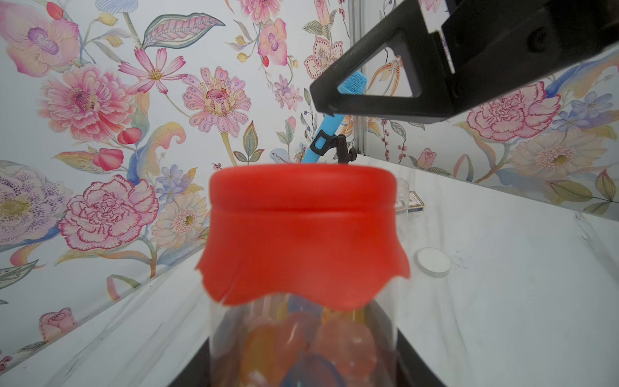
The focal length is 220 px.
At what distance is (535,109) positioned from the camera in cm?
48.5

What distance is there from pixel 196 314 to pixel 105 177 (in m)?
0.292

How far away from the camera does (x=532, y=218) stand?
44.3 centimetres

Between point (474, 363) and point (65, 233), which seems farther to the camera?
point (65, 233)

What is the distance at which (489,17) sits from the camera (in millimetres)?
96

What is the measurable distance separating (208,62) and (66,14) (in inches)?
8.19

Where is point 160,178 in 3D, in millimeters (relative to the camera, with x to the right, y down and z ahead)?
(-313, -20, 463)

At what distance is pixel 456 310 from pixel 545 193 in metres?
0.438

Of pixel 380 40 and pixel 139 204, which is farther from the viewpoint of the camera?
pixel 139 204

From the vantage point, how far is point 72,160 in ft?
1.222

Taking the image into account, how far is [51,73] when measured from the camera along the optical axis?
33.5cm

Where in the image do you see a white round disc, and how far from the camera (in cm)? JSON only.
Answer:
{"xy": [433, 262], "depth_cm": 38.9}

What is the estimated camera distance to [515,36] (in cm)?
8.1

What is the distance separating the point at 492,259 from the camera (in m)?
0.386

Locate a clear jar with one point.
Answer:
[301, 334]

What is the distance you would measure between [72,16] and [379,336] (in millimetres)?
554

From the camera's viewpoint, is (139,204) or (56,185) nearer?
(56,185)

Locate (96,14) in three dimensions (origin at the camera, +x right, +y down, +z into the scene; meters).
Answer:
(-0.341, -0.264, 0.350)

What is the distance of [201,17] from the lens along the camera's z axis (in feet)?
1.448
